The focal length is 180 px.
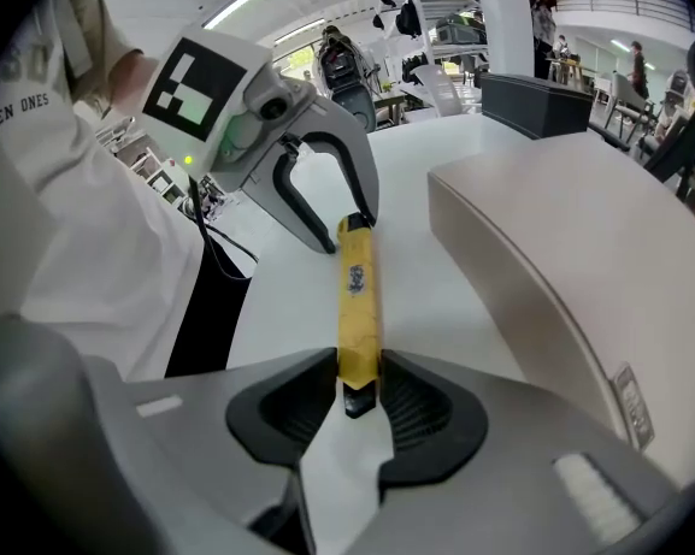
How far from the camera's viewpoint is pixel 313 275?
18.0cm

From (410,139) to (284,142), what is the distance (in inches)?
10.90

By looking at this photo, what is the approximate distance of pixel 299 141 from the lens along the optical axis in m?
0.12

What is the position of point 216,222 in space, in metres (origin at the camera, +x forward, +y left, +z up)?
(2.485, 2.100, 0.833)

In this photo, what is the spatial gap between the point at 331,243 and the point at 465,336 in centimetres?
13.5

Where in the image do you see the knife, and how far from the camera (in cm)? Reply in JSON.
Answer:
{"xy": [358, 308], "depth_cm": 12.3}

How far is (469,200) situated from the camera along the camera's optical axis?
0.271 feet

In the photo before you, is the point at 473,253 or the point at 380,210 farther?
the point at 380,210

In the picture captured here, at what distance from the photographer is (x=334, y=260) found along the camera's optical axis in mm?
180

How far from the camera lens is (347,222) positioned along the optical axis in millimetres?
166

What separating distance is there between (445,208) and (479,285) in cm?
5.9

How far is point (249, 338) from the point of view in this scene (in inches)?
6.54

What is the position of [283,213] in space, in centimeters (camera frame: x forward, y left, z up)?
(14.1, 5.3, 5.2)

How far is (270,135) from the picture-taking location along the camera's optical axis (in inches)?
4.10

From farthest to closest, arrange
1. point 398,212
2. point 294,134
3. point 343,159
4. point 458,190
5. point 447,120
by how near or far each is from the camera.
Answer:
point 447,120
point 398,212
point 343,159
point 294,134
point 458,190

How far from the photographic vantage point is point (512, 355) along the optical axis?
84 millimetres

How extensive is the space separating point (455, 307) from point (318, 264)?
0.13m

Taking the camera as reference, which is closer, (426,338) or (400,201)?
(426,338)
